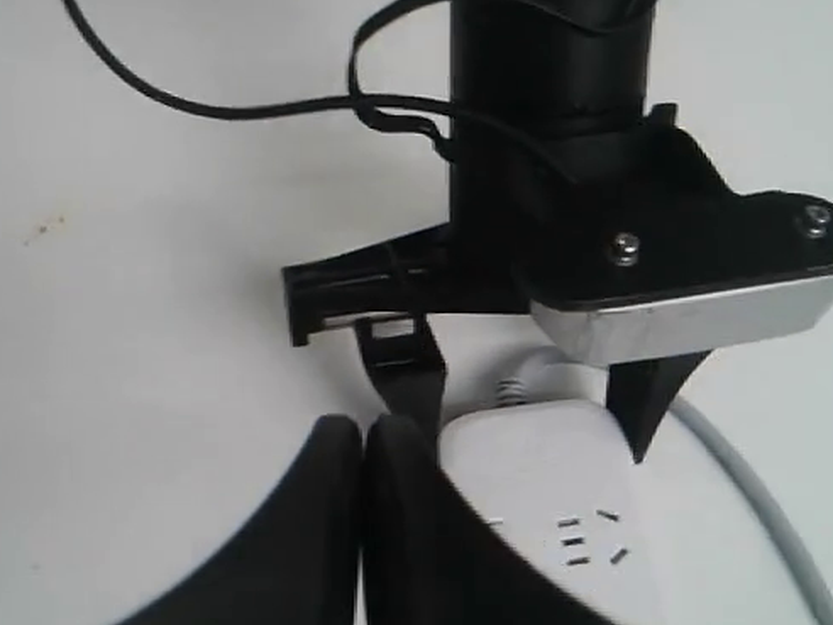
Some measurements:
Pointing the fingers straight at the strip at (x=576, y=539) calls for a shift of 0.075 m right and 0.105 m down.
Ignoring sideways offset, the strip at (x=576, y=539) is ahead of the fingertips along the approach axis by 0.133 m.
